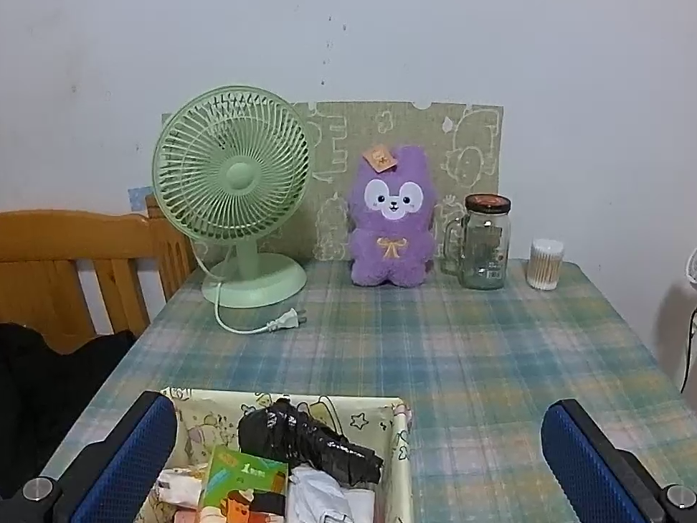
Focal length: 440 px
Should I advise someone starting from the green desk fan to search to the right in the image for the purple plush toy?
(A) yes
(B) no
(A) yes

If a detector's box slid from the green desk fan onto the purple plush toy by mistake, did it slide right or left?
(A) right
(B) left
(A) right

